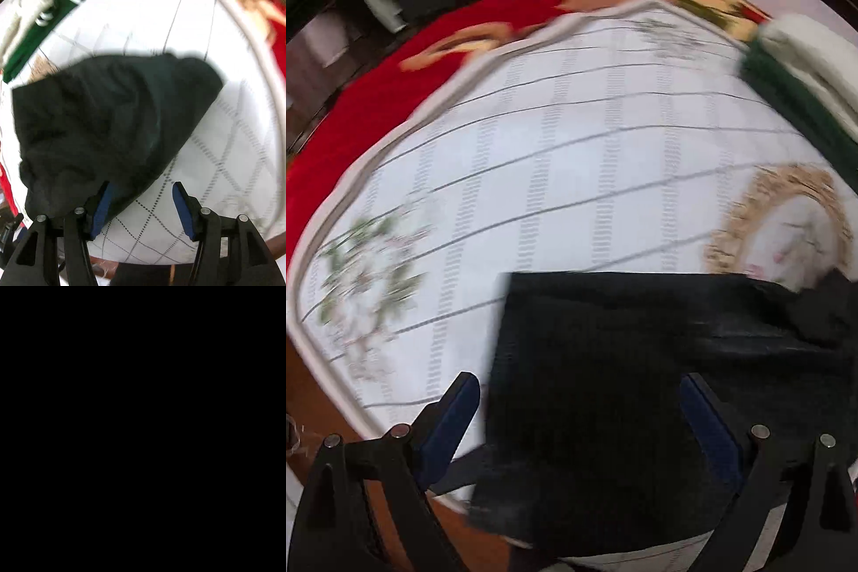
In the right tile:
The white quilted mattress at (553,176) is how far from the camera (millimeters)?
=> Depth: 205 mm.
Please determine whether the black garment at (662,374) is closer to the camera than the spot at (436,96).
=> yes
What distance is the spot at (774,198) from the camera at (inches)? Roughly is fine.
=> 8 in, roughly.
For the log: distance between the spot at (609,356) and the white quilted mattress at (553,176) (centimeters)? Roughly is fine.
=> Approximately 14 cm.
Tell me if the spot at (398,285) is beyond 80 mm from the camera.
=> yes
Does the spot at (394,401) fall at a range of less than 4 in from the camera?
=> no
